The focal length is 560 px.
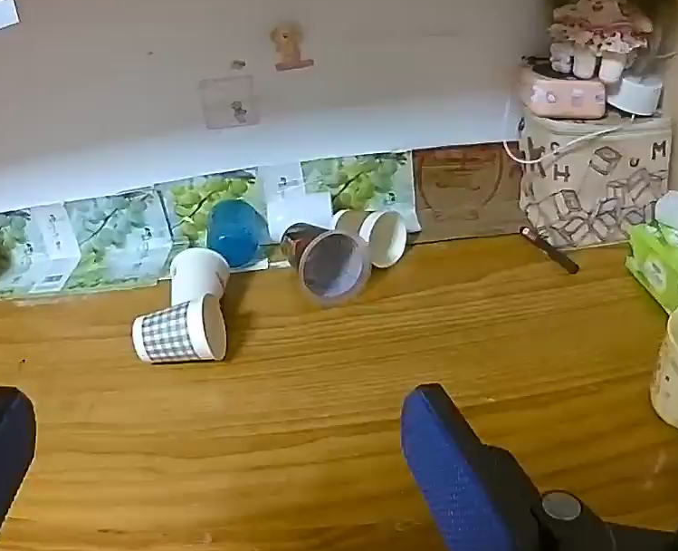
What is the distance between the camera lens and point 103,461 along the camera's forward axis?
0.480 m

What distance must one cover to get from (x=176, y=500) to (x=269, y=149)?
0.487m

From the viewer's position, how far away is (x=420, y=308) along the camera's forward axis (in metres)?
0.642

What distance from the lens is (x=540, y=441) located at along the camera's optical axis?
1.513ft

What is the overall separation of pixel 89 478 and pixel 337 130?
53.4 cm

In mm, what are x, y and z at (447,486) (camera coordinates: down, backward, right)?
(40, -103, 22)

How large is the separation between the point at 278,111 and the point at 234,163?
0.097 metres

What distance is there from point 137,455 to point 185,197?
0.416 m

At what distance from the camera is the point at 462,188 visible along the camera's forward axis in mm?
806

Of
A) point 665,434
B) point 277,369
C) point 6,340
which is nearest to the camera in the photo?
point 665,434

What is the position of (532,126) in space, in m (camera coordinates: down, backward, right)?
(-0.183, -0.676, 0.255)

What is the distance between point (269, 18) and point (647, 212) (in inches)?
22.17

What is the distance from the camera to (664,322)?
22.05 inches

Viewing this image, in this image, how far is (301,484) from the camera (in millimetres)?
452

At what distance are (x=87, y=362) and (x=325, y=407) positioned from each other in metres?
0.293

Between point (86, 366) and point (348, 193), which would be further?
point (348, 193)

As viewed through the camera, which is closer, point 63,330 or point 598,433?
point 598,433

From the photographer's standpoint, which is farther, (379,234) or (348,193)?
(348,193)

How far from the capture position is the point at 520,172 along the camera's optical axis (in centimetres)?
79.7

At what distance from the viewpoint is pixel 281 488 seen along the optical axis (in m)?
0.451

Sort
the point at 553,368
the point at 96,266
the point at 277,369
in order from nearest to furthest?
the point at 553,368
the point at 277,369
the point at 96,266

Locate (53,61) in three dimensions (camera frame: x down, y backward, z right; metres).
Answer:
(-0.297, -0.661, -0.384)

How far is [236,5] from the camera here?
0.649 m
